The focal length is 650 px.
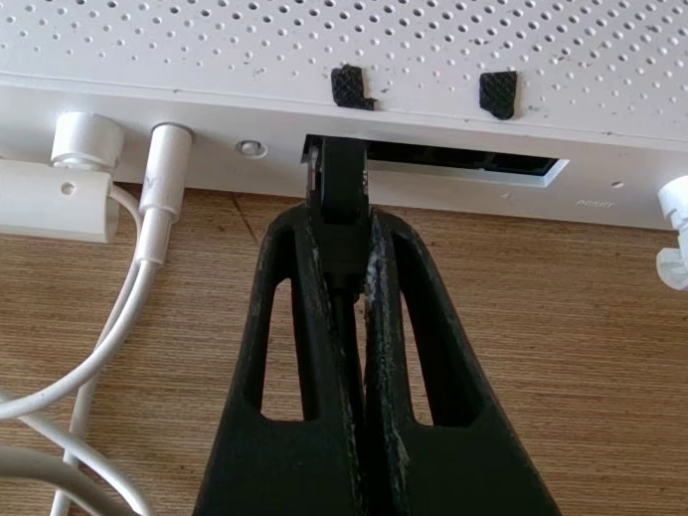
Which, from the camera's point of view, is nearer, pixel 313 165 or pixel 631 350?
pixel 313 165

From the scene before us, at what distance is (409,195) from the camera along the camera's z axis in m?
0.157

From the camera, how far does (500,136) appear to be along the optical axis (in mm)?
135

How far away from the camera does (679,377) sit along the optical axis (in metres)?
0.157

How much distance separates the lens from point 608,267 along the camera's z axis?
6.53 inches

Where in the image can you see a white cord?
(159, 187)

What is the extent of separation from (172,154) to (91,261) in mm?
36

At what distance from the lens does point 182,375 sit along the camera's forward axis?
138mm

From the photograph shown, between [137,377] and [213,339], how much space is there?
0.060 feet

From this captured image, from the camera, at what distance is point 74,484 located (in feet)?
0.245

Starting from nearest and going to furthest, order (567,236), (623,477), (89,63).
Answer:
(89,63) < (623,477) < (567,236)

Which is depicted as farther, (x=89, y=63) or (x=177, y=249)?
(x=177, y=249)

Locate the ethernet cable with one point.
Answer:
(340,187)

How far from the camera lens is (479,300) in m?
0.157

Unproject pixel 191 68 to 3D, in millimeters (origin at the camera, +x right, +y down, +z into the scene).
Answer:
(-31, -38, 126)

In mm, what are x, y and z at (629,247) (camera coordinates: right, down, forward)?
(71, -3, 169)

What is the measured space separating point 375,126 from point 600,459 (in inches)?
3.41

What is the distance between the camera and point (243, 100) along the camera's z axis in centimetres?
12.6
